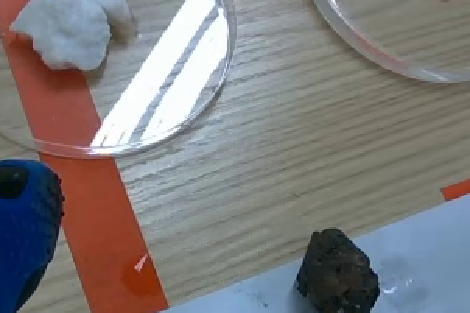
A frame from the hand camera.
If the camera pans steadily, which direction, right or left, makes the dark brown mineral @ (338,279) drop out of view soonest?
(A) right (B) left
(B) left
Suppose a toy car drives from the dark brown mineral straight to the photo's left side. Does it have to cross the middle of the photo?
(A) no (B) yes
(B) yes
